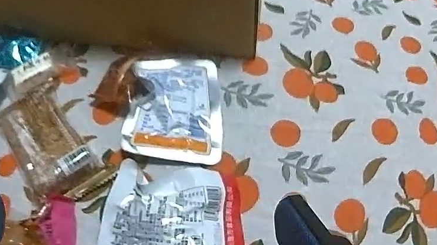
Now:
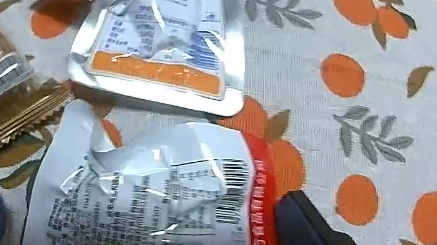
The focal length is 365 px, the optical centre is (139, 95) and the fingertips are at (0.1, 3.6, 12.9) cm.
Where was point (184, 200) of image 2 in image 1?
[185, 207]
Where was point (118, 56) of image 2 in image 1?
[148, 135]
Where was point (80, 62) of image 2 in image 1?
[127, 139]
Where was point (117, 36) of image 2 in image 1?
[147, 123]
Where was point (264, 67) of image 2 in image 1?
[234, 133]
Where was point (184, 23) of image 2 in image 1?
[185, 113]
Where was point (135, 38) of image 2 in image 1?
[157, 124]
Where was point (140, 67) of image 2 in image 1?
[161, 140]
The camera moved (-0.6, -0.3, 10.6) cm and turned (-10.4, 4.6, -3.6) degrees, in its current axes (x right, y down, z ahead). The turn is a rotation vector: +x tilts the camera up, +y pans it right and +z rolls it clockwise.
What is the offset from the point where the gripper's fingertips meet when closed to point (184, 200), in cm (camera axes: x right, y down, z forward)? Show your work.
Match in image 1: (185, 207)
Lens distortion: too large to triangulate
Depth ~ 10.5 cm
Right of the camera = (x - centre x) * depth / focal length = (184 - 139) * 10.5 / 365 = 1.3 cm
Down from the camera = (y - centre y) * depth / focal length = (200 - 95) * 10.5 / 365 = 3.0 cm
From the fingertips = (right, down, depth) - fingertips = (1.3, 3.0, 10.5) - (0.1, 3.6, 12.9) = (1.2, -0.6, -2.4) cm
If I closed now, would that point be between the fingertips? maybe
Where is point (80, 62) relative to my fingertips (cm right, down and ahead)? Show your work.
Match in image 1: (127, 139)
Lens distortion: too large to triangulate
Depth ~ 13.5 cm
Right of the camera = (x - centre x) * depth / focal length = (80 - 139) * 13.5 / 365 = -2.2 cm
Down from the camera = (y - centre y) * depth / focal length = (62 - 95) * 13.5 / 365 = -1.2 cm
From the fingertips = (right, down, depth) - fingertips = (-2.2, -1.2, 13.5) - (0.1, 3.6, 12.9) = (-2.3, -4.8, 0.6) cm
If I closed now, would that point be between the fingertips? no
